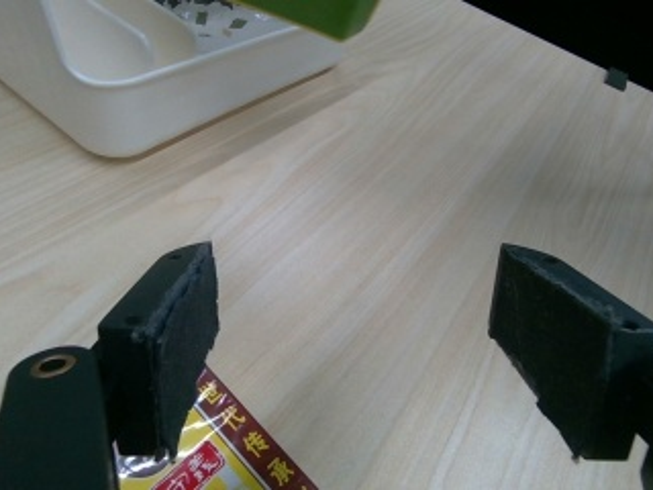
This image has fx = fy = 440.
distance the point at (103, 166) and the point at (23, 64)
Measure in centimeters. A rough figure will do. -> Roughly 6 centimeters
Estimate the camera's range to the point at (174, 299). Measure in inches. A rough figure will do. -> Roughly 3 inches
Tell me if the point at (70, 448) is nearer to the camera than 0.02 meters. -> Nope
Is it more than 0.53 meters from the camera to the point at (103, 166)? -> Nope
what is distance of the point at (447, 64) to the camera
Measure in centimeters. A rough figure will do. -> Roughly 40 centimeters
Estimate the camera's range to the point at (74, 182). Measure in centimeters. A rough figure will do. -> Roughly 21 centimeters
